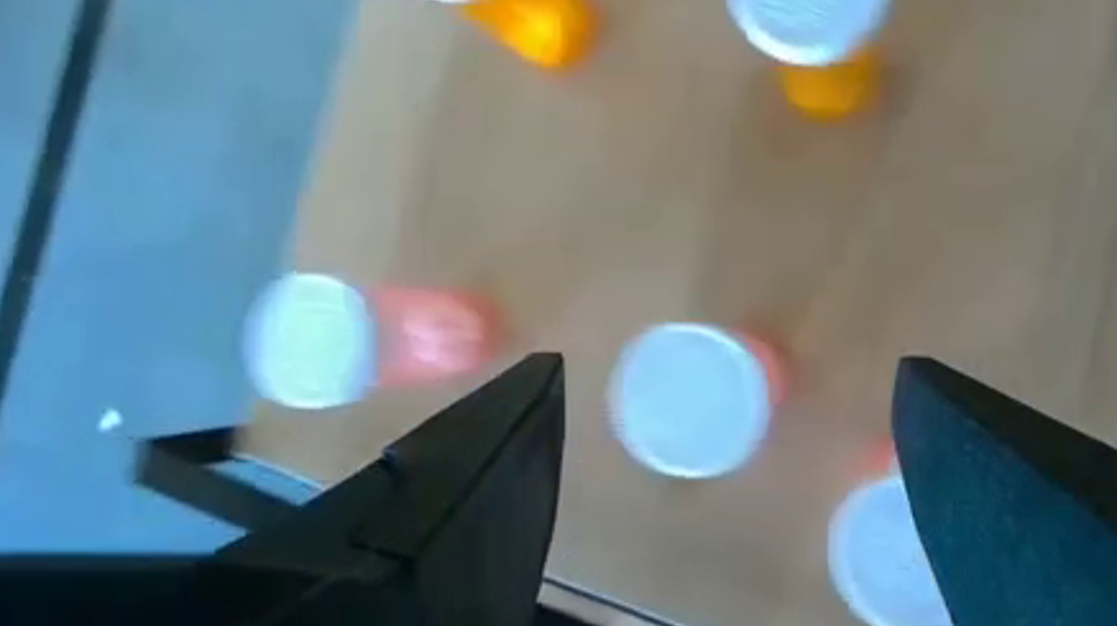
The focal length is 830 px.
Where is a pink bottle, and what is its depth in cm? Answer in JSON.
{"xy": [691, 399], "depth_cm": 14.5}
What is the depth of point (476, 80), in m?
0.225
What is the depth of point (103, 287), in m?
1.386
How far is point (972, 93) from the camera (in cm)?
19.3
